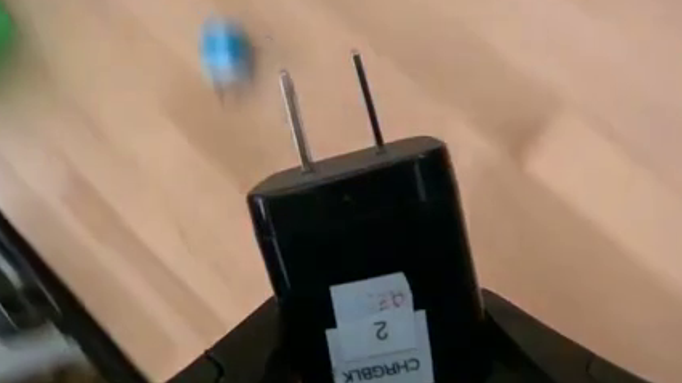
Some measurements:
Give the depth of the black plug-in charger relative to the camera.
Approx. 75 millimetres

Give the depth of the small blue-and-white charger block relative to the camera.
Approx. 365 millimetres

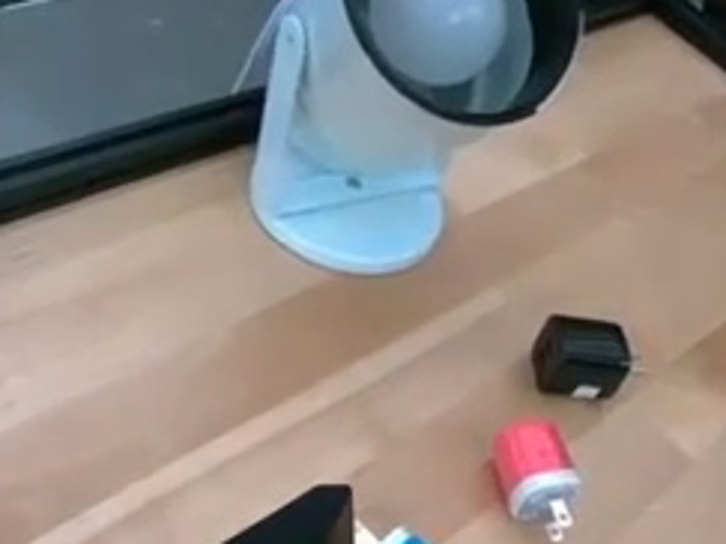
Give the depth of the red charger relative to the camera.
Approx. 420 millimetres

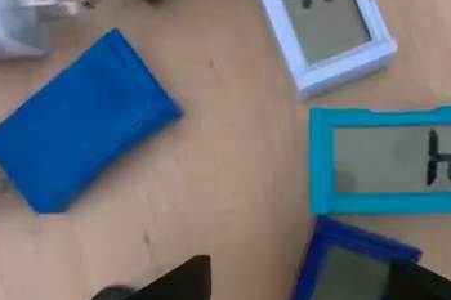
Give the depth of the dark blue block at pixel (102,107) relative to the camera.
Approx. 144 millimetres

